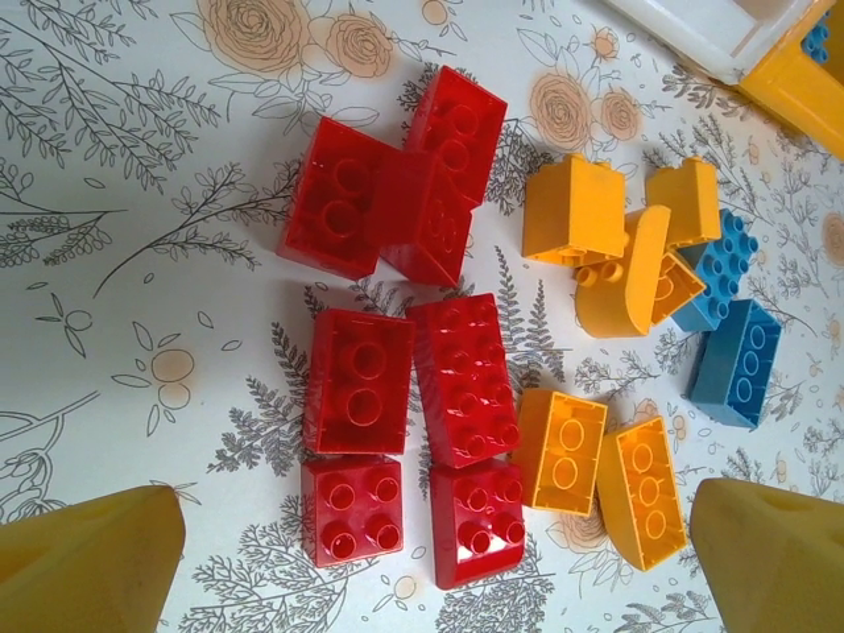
Input: Does the orange lego at (561,427) lie closer than 90 mm to the tips of the claw? Yes or no?
Output: No
Input: Does the longer red lego at (458,350) lie closer than 230 mm to the tips of the claw? Yes or no?
Output: Yes
Input: Does the white container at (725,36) lie closer than 140 mm to the tips of the claw? Yes or no?
Output: No
